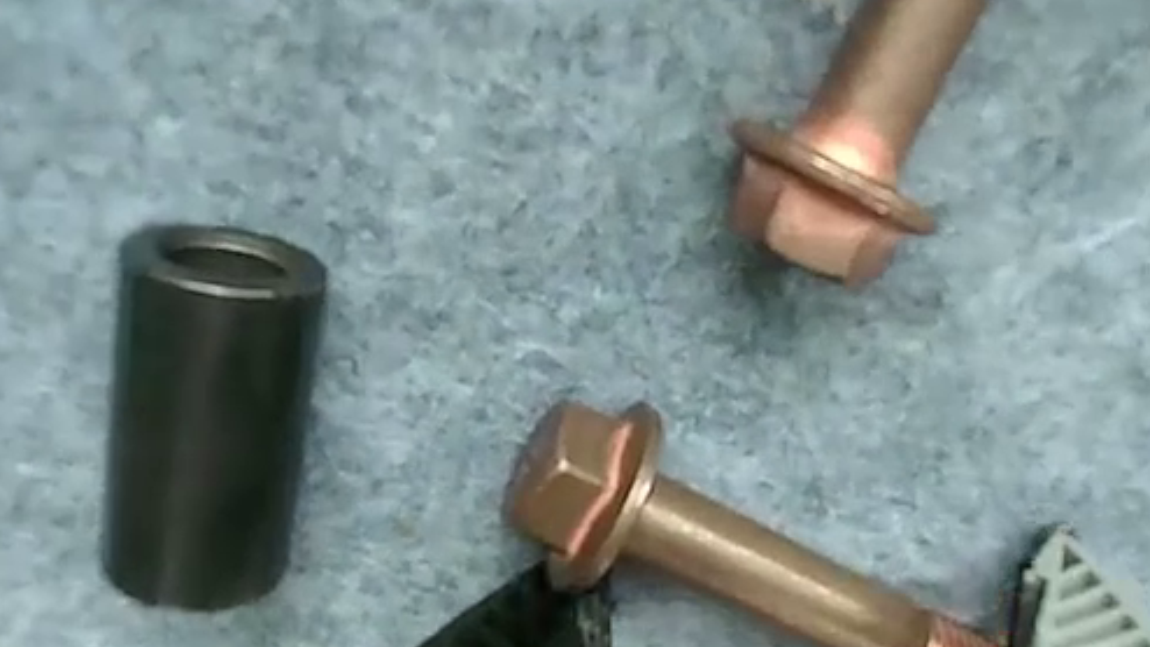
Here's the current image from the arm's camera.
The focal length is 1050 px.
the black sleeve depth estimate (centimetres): 9.4
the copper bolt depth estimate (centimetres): 11.1
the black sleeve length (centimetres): 3.7
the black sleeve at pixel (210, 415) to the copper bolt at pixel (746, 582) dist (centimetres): 5.5
